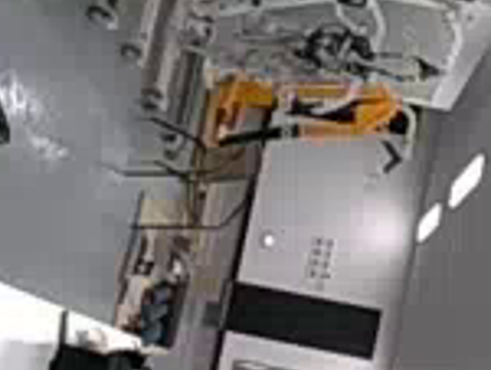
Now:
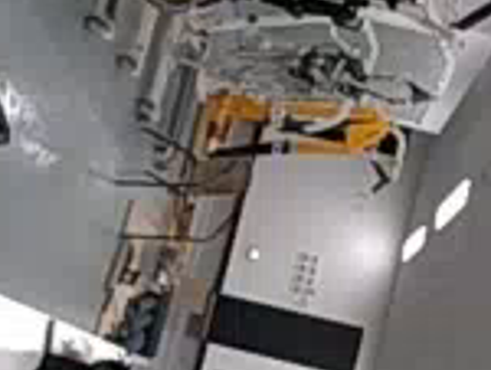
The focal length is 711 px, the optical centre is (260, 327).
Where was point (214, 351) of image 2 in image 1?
[232, 339]
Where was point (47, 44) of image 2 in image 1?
[50, 36]
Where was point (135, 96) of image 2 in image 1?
[142, 86]
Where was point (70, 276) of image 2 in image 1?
[84, 270]
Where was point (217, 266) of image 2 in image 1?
[232, 254]
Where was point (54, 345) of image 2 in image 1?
[68, 336]
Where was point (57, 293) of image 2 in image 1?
[70, 286]
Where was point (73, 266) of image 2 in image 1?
[87, 259]
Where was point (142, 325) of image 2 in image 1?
[159, 316]
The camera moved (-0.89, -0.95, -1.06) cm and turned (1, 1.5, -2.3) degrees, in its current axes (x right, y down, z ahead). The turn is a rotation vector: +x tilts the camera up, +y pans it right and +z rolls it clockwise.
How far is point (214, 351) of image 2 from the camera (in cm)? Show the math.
Same point in image 1: (232, 339)
Lens distortion: small
Without the rotation = (232, 339) rotated by (-1, -1.5, 2.3) degrees = (213, 350)
Parallax in x = 213 - 214 = -1 px, too small to triangulate
Depth ~ 900.7 cm
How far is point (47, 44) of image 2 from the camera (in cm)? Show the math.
Same point in image 1: (50, 36)
Lens distortion: small
Without the rotation = (50, 36) rotated by (-1, -1.5, 2.3) degrees = (43, 40)
Parallax in x = 43 - 47 = -4 px, too small to triangulate
Depth ~ 284.1 cm
